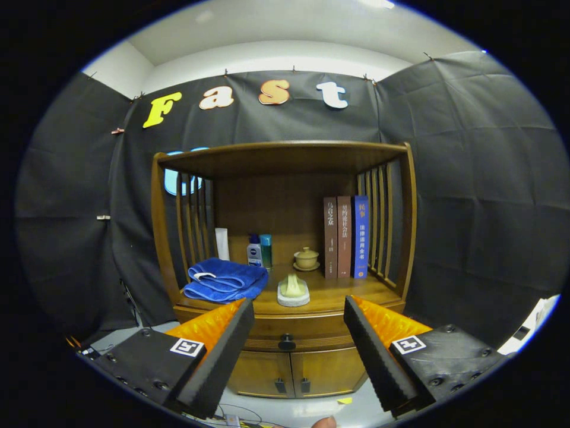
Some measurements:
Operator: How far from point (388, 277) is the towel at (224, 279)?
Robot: 42.9cm.
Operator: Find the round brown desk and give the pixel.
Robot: I don't see the round brown desk anywhere in the frame.
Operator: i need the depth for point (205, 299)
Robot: 39.8cm.
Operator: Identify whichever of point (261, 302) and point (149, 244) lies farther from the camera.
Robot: Point (149, 244).
